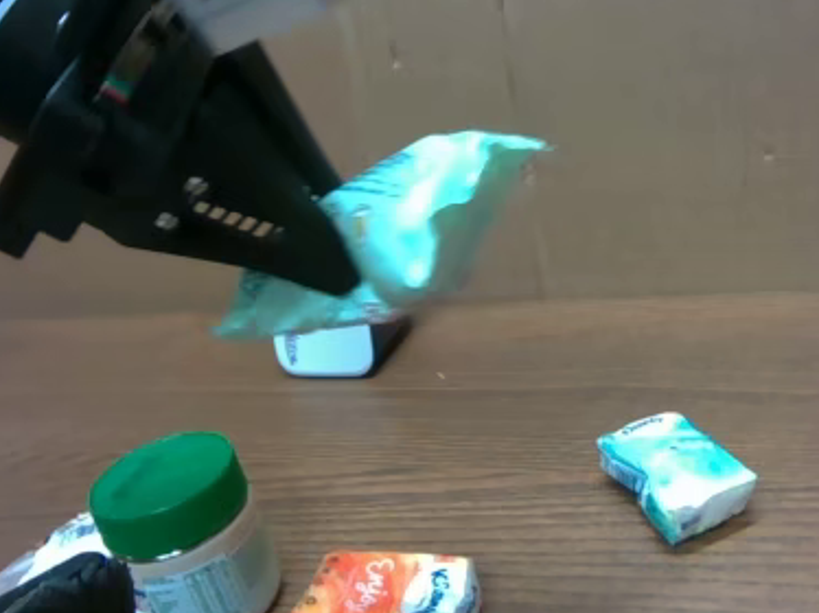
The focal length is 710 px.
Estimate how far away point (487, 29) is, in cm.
56.5
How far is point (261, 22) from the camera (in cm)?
17.1
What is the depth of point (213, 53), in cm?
17.8
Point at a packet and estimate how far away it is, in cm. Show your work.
Position in the image: (688, 480)
Edges: (635, 423), (724, 523)
Size in pixels = √((724 − 635)² + (523 − 423)²) = 134 px
Physical size ≈ 7.0 cm
Depth = focal length × physical size ÷ size in pixels = 710 × 7.0 ÷ 134 = 37.1 cm
